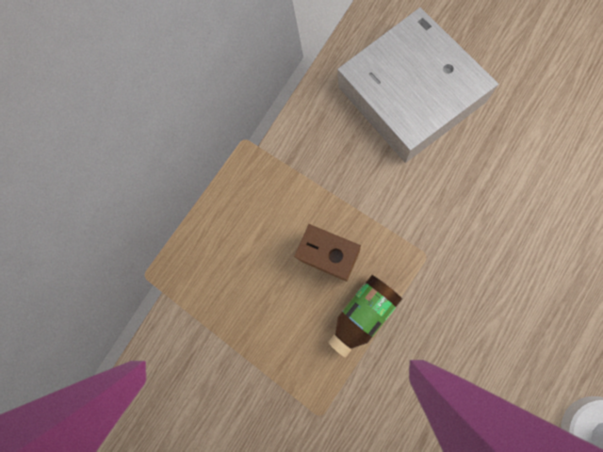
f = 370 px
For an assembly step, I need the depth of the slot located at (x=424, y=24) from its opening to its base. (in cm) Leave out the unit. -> 1.0
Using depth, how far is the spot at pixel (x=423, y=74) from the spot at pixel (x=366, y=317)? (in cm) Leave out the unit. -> 34.8
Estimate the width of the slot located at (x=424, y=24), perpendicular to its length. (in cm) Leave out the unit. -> 1.1
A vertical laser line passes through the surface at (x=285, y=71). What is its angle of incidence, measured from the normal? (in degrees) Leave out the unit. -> 90
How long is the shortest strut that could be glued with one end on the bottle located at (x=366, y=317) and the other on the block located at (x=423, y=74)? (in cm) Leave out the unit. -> 17.7
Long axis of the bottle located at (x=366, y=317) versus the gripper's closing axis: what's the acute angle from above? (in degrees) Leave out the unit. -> 50
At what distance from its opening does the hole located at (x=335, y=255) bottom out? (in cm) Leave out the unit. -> 2.4
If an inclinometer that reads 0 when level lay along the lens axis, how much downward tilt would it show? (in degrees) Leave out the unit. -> 77
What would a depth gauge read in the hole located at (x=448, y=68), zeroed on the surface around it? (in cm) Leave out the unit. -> 0.9
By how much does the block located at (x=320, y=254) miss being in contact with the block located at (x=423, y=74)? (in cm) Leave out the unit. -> 15.1
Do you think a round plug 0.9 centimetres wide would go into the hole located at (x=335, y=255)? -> Yes.
